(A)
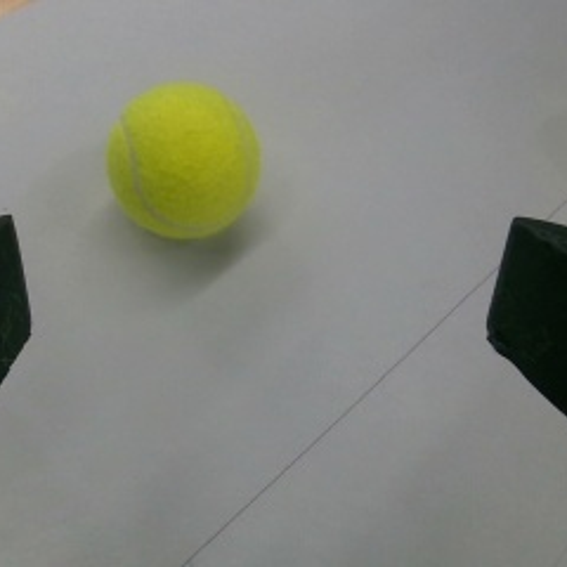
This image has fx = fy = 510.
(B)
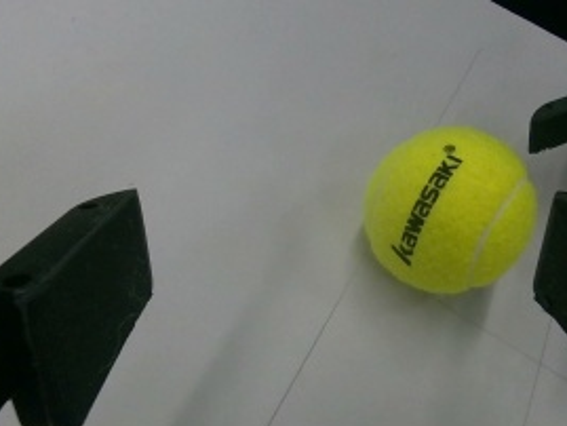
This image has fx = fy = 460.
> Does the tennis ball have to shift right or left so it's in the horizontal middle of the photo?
left
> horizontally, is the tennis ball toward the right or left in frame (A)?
left
